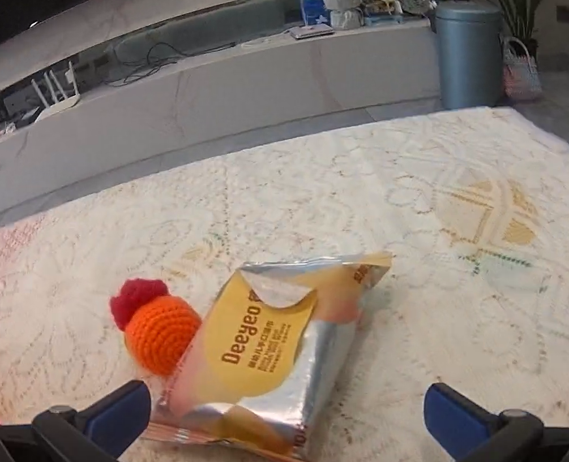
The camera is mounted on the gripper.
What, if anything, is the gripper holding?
The gripper isn't holding anything; its two fingers are apart with nothing gripped between them.
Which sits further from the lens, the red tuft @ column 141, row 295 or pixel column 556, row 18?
pixel column 556, row 18
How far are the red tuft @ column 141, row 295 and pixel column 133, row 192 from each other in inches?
9.1 inches
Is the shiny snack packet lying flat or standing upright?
Lying flat
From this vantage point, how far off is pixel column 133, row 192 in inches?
16.2 inches
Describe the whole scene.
A shiny silver and yellow packet and a small orange knitted ball with a red top sit on a pale, patterned cloth surface. Two dark gripper fingertips show at the bottom corners of the view. In the background are a long pale ledge with a white router and cables, a blue-grey bin and part of a plant.
